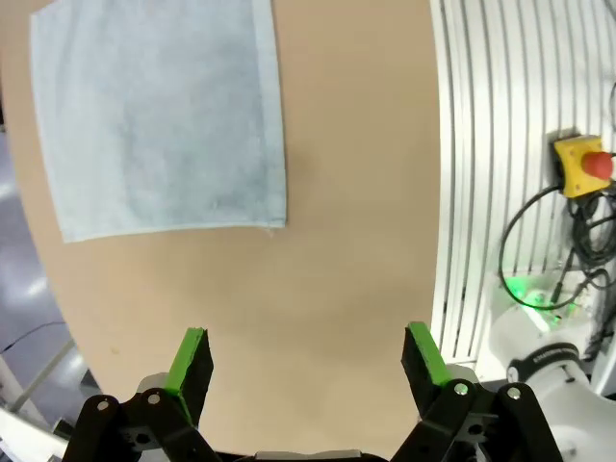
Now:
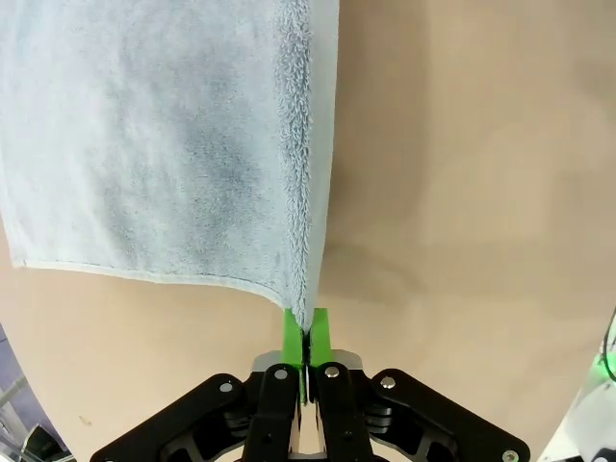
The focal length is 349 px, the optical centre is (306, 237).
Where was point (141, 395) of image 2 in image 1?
[152, 313]
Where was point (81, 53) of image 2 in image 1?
[101, 112]
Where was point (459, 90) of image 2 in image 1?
[292, 114]
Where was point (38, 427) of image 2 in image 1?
[62, 420]
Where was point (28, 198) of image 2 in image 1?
[74, 197]
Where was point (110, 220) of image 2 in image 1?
[129, 202]
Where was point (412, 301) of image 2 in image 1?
[289, 227]
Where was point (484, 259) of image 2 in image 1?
[323, 200]
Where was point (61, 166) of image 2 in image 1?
[96, 176]
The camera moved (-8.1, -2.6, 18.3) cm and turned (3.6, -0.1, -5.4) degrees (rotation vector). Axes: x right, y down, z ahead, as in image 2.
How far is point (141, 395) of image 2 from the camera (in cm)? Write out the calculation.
Same point in image 1: (152, 313)
Lens distortion: too large to triangulate
Depth by eye ~ 27.1 cm
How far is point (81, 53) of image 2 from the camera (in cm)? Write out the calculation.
Same point in image 1: (101, 112)
Lens distortion: too large to triangulate
Depth by eye ~ 17.4 cm
